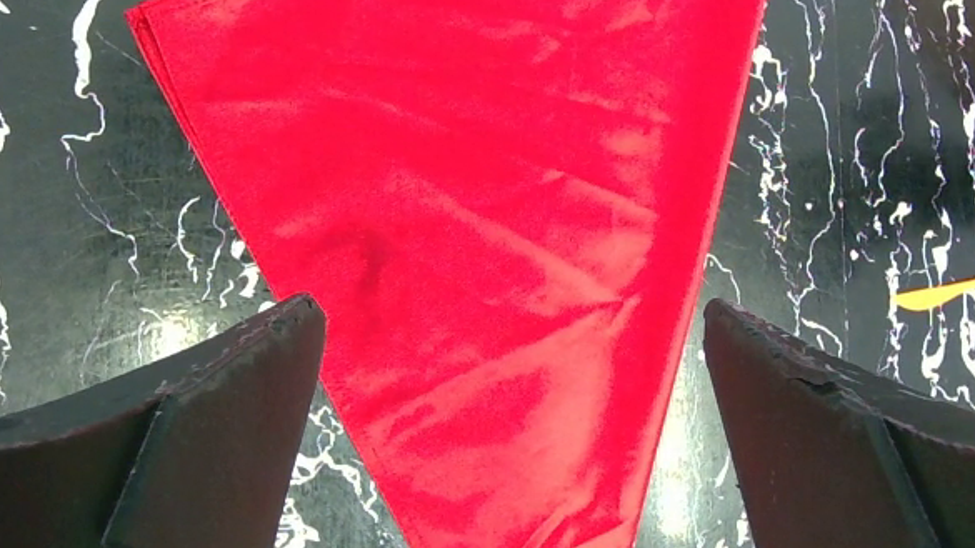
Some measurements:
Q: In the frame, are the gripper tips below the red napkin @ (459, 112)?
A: Yes
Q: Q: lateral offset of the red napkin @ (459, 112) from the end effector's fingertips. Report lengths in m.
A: Left 0.035 meters
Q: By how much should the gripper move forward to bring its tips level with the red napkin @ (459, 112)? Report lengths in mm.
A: Around 193 millimeters
